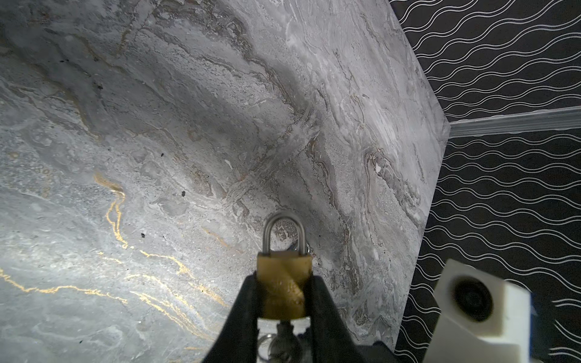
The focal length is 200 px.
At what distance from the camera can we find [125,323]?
8.15 inches

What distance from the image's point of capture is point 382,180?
0.457 m

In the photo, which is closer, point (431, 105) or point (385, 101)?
point (385, 101)

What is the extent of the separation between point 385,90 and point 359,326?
47.7 cm

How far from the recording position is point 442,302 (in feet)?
0.428

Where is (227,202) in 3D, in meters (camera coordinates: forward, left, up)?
(0.262, 0.074, -0.039)

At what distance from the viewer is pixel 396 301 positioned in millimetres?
506

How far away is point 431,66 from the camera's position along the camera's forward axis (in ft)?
1.849

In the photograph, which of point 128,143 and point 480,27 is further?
point 480,27

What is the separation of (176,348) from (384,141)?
1.588 feet

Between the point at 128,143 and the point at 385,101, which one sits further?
the point at 385,101

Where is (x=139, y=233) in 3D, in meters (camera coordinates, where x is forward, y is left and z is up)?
(0.211, 0.152, -0.062)

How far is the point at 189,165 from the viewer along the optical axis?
0.772 ft

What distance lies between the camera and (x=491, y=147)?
0.605 meters

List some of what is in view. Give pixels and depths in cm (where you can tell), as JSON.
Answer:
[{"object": "ring", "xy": [265, 344]}, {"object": "brass padlock", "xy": [284, 268], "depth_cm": 8.6}, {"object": "key", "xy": [282, 338]}, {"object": "steel shackle", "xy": [284, 230], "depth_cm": 31.3}]

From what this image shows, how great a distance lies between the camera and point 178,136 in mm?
228

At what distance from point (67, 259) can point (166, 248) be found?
0.077 metres

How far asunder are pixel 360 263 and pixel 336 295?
8.2 centimetres
